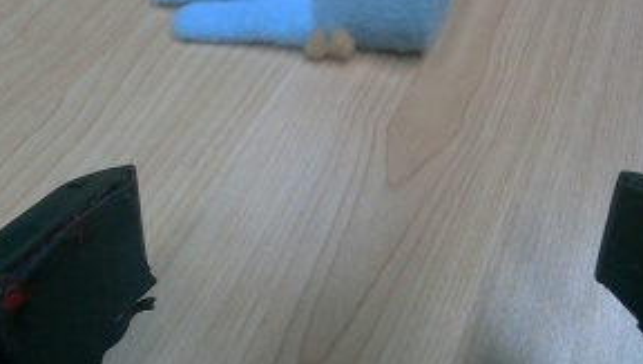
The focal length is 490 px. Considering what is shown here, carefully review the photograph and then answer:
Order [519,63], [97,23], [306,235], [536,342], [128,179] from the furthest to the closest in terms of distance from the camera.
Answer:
[97,23], [519,63], [306,235], [536,342], [128,179]

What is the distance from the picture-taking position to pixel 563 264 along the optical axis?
0.426 feet

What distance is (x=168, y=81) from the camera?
0.184 m

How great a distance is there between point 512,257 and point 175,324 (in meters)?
0.093

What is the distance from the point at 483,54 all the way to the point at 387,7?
0.040 metres

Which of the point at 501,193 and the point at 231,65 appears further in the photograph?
the point at 231,65

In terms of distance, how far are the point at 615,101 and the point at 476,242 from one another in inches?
2.93

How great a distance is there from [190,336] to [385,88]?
103 mm

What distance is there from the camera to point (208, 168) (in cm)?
15.9

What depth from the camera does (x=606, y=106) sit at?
15.9 cm

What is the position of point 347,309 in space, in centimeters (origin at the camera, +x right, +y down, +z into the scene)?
(0.7, 3.4, 12.8)

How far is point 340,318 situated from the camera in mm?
127

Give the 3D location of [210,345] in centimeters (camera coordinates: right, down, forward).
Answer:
(-2.9, 4.2, 12.6)

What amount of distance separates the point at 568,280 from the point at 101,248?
4.45 inches

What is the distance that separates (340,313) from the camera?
0.419ft

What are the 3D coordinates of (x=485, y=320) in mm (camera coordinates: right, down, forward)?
(42, 35, 123)

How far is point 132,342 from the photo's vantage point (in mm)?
129

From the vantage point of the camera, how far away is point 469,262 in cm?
13.3

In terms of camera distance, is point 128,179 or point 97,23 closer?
point 128,179

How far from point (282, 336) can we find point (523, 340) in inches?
2.38

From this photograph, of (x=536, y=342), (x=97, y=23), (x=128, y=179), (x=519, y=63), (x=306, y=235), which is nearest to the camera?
(x=128, y=179)

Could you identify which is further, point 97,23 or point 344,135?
point 97,23

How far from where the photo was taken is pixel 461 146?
15.5 cm
